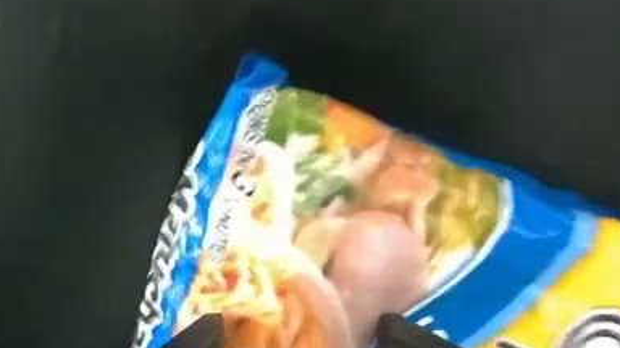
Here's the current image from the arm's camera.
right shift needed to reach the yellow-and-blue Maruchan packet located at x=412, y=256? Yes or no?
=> yes
